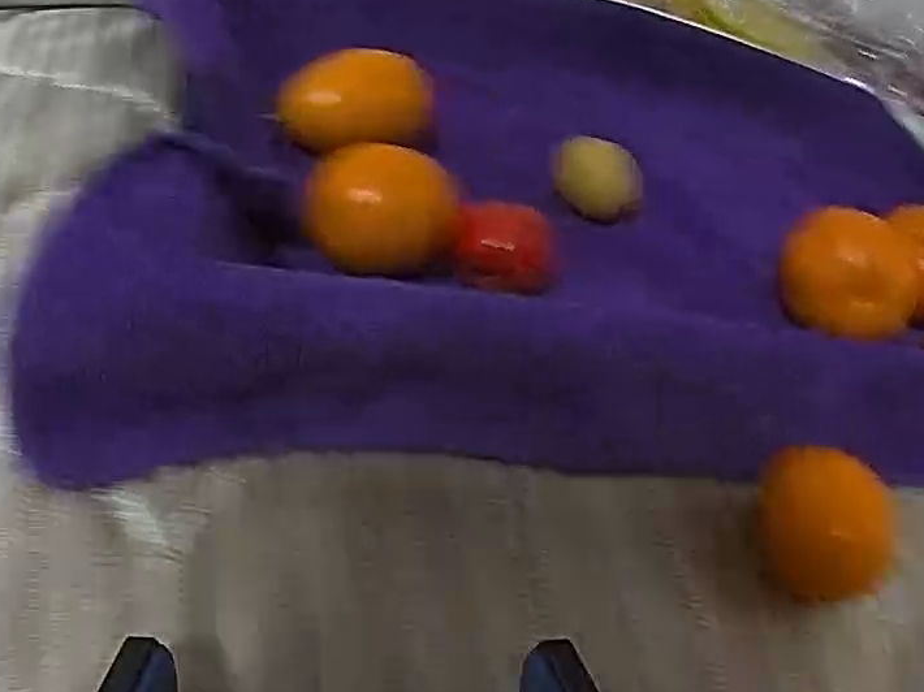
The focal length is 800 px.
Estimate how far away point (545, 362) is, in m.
0.14
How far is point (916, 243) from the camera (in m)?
0.22
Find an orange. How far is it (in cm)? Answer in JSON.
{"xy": [828, 515], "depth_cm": 14.0}
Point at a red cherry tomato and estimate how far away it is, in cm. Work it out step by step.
Location: (502, 239)
Opposite edges: (454, 243), (553, 250)
Span in pixels = sqrt((553 - 454)^2 + (250 - 243)^2) = 99 px
Actual span ≈ 2.4 cm
Depth = focal length * actual span / span in pixels = 800 * 2.4 / 99 = 19.4 cm
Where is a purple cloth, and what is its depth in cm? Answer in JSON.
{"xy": [177, 316], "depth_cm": 13.0}
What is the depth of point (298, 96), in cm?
20.1
